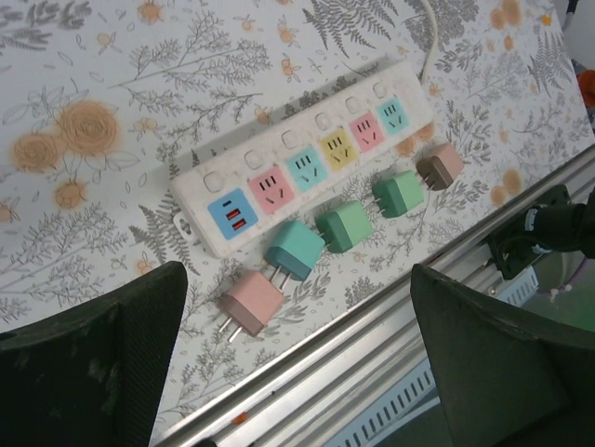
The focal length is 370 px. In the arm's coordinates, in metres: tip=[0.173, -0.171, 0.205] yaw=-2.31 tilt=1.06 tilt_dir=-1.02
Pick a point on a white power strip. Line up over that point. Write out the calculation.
White power strip: pixel (307, 158)
Going straight down, the gripper lands at: (203, 270)
Offset right in the image ≈ 0.088 m
Offset up in the image ≈ 0.106 m
Image right, in the arm's axes = (cos(yaw), sin(yaw)) = (cos(-2.31), sin(-2.31)) = (-0.674, -0.739)
Image up, in the arm's axes = (-sin(yaw), cos(yaw)) = (0.739, -0.674)
Move = offset right × image right + offset up × image up = 0.088 × (-0.674, -0.739) + 0.106 × (0.739, -0.674) = (0.019, -0.136) m
Goal = tip + move = (0.173, -0.171) + (0.019, -0.136) = (0.192, -0.307) m
Distance to move = √(0.019² + (-0.136)²) = 0.137 m
Lined up before the move (within 0.02 m)? 0.137 ≥ 0.02, so no
